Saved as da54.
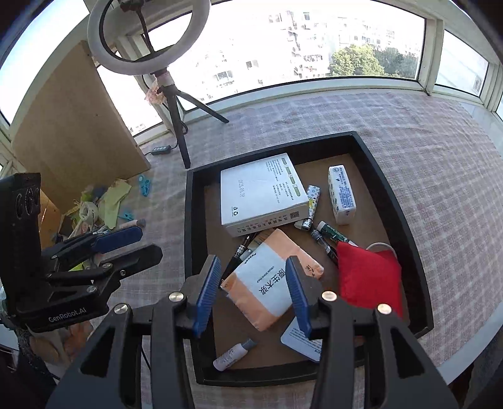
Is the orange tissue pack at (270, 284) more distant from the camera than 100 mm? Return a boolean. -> True
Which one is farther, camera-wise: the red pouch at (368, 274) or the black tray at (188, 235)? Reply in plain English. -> Depth comparison of the red pouch at (368, 274) and the black tray at (188, 235): the farther is the black tray.
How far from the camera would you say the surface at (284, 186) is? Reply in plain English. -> The camera is separated from the surface at (284, 186) by 269 mm.
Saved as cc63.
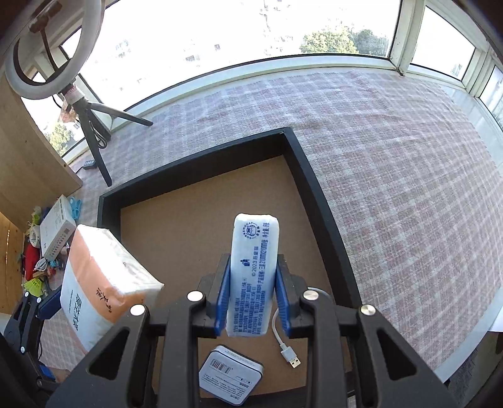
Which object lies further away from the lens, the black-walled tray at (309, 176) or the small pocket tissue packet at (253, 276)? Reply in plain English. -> Of the two, the black-walled tray at (309, 176) and the small pocket tissue packet at (253, 276), the farther is the black-walled tray.
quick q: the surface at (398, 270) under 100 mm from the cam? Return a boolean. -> False
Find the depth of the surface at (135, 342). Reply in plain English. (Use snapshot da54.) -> The distance between the lens and the surface at (135, 342) is 57 mm.
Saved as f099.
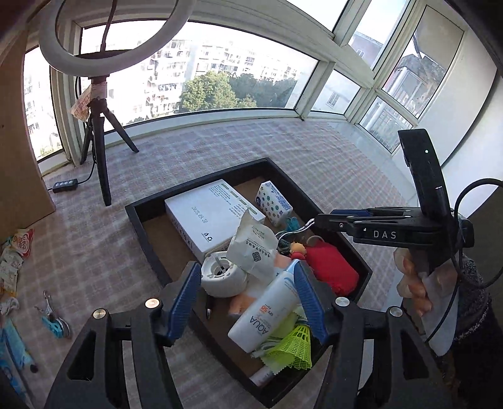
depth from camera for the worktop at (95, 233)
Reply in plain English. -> The camera sees the worktop at (95, 233) at a depth of 250 mm.
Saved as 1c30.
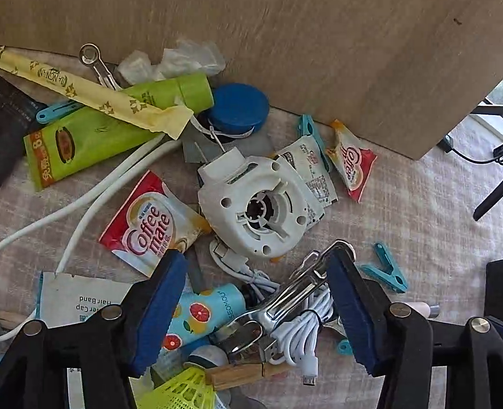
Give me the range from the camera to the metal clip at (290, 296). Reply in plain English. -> The distance between the lens and the metal clip at (290, 296) is 174 mm.
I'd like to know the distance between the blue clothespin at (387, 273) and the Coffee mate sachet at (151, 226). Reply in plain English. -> The distance from the blue clothespin at (387, 273) to the Coffee mate sachet at (151, 226) is 198 mm.
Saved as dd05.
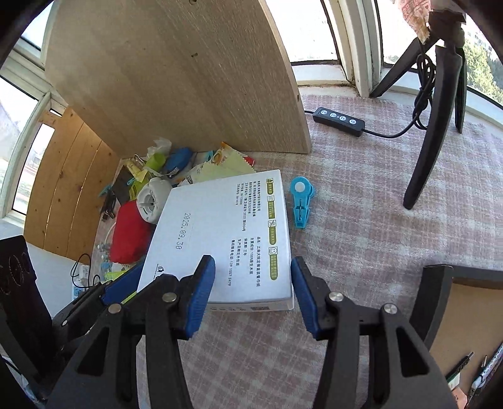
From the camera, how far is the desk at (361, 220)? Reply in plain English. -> The desk at (361, 220) appears at a camera distance of 173 mm.
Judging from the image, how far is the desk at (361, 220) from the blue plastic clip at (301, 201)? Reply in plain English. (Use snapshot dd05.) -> The blue plastic clip at (301, 201) lies at a distance from the desk at (361, 220) of about 66 mm.
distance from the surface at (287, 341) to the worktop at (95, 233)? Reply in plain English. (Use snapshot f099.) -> Measured in 3D, the distance from the surface at (287, 341) to the worktop at (95, 233) is 338 mm.
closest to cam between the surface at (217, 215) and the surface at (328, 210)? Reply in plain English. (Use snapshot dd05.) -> Measured from the camera, the closer of the surface at (217, 215) and the surface at (328, 210) is the surface at (217, 215).
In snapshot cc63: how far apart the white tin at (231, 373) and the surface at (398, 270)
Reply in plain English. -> The Euclidean distance from the white tin at (231, 373) to the surface at (398, 270) measures 249 mm.
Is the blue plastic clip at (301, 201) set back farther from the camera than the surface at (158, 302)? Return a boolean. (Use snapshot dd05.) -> True
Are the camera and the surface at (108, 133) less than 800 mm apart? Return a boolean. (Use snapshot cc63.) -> True
